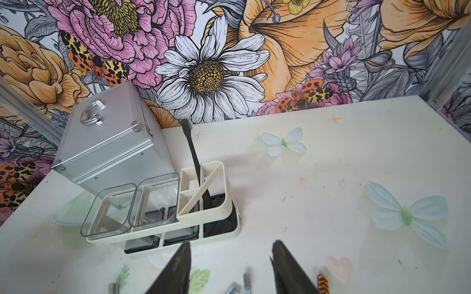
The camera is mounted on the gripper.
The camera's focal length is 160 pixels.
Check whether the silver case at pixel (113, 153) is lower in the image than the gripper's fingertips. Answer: No.
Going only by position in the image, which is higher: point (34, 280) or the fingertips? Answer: The fingertips are higher in the image.
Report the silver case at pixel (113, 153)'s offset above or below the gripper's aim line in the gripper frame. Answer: Move the gripper 5.2 cm down.
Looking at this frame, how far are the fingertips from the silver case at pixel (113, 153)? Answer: Something like 31.7 cm.
